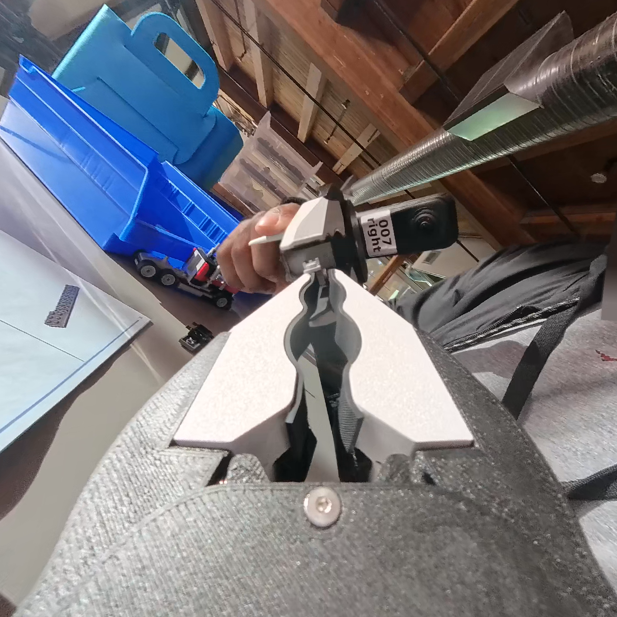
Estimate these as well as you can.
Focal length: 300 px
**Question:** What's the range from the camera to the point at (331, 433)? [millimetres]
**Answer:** 342 mm

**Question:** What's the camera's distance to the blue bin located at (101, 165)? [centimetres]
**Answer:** 34 cm

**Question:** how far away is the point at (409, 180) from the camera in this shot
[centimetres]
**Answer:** 376 cm

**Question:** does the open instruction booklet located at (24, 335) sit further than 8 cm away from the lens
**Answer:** yes

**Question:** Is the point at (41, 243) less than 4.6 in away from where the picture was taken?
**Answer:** no

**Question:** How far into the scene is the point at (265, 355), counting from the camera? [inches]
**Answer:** 3 in

